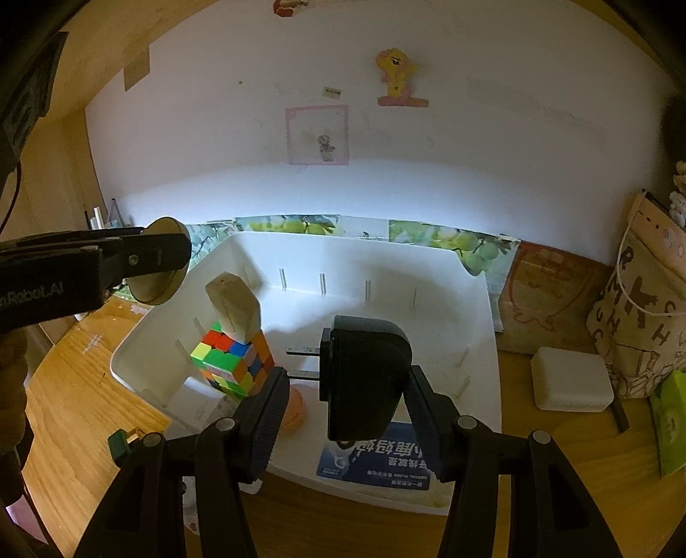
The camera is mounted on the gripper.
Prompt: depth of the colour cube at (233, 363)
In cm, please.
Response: About 20.6 cm.

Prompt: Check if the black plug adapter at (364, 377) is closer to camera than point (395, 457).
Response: Yes.

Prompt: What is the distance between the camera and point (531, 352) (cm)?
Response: About 25.5 cm.

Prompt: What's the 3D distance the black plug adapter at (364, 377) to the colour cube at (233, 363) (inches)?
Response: About 5.8 in.

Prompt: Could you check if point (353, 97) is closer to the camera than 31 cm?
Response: Yes.

